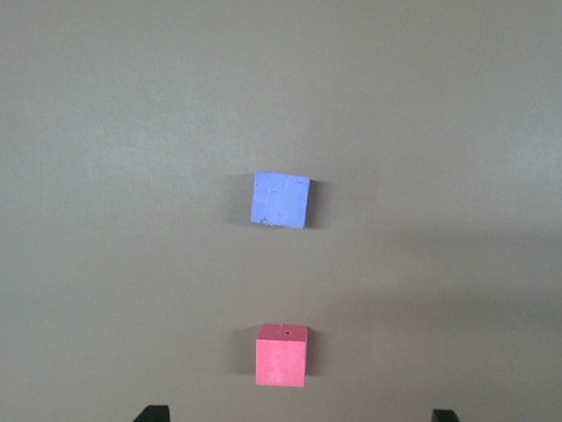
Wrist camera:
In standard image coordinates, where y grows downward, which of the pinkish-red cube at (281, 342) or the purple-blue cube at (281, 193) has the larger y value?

the pinkish-red cube

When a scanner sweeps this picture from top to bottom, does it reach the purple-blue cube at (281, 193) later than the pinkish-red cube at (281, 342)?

no

